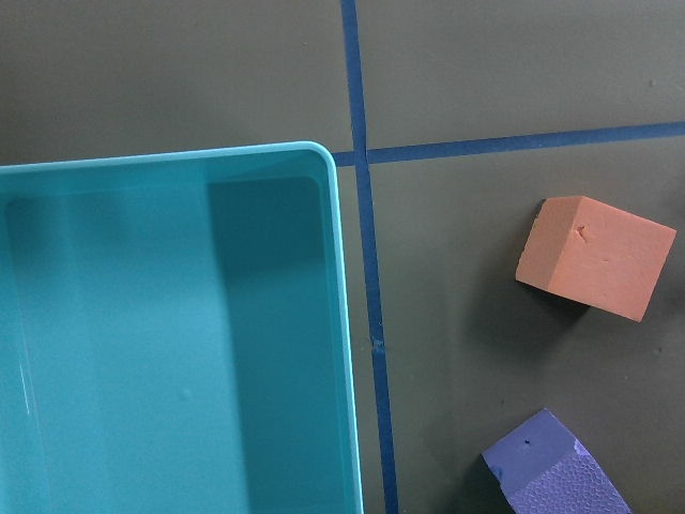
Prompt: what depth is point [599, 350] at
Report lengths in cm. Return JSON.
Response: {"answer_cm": 36.6}

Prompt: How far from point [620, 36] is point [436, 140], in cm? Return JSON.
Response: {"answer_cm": 14.5}

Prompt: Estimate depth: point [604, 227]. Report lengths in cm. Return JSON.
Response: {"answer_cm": 29.8}

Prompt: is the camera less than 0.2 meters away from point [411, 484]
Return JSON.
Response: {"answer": false}

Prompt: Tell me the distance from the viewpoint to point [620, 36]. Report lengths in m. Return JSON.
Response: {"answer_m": 0.342}

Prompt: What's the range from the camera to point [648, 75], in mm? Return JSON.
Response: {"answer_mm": 345}

